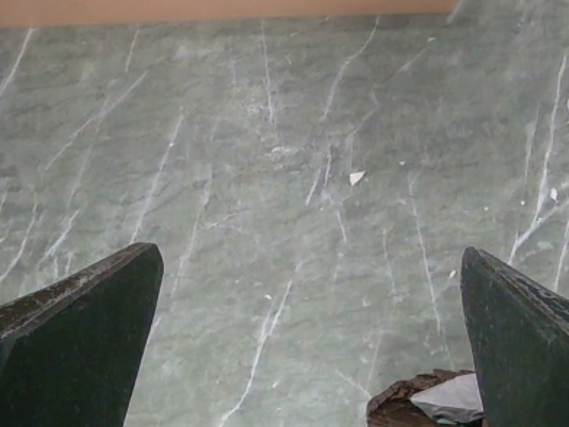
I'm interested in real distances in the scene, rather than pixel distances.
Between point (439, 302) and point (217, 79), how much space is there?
0.204 meters

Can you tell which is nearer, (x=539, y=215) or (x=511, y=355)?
(x=511, y=355)

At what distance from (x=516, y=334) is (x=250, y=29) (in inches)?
12.59

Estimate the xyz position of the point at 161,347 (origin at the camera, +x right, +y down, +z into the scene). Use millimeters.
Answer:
(-77, 85, 370)

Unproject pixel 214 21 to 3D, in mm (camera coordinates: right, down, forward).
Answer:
(-47, -131, 385)

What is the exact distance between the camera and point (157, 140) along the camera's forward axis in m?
0.383

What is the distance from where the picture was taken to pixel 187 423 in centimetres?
36.4

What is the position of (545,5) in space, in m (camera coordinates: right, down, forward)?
(0.170, -0.136, 0.351)

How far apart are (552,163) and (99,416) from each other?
0.311m

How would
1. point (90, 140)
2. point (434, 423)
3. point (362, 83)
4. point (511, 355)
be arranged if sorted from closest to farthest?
point (511, 355) < point (434, 423) < point (362, 83) < point (90, 140)

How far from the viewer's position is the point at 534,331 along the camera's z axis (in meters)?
0.094

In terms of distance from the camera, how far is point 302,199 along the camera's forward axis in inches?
14.35

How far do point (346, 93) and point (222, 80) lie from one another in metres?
0.083

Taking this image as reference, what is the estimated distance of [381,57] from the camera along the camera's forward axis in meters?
0.365

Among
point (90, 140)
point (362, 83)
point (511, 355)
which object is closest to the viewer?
point (511, 355)

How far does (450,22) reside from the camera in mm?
360

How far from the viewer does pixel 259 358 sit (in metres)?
0.360

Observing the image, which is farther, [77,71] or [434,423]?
[77,71]

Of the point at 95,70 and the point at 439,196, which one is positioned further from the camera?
the point at 95,70

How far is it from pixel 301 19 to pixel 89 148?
166 mm

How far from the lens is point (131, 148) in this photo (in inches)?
15.18

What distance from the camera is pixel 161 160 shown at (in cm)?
38.2

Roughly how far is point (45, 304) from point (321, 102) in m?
0.286
